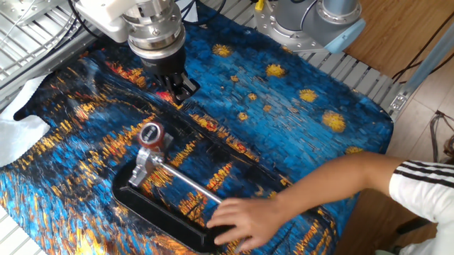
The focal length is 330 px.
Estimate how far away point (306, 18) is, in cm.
90.1
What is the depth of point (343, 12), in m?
0.799
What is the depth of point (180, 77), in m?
0.547
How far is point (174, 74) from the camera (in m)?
0.547
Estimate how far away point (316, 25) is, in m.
0.881
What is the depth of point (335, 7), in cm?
79.5
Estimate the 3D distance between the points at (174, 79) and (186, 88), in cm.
2.5
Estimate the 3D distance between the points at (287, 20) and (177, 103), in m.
0.499
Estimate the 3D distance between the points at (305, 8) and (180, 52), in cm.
51.8
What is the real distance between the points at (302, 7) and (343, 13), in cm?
13.5
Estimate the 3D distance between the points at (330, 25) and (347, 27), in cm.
4.6
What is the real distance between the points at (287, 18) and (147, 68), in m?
0.573
